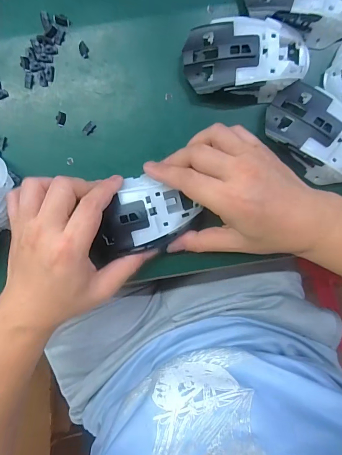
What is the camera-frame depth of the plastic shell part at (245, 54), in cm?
27.6
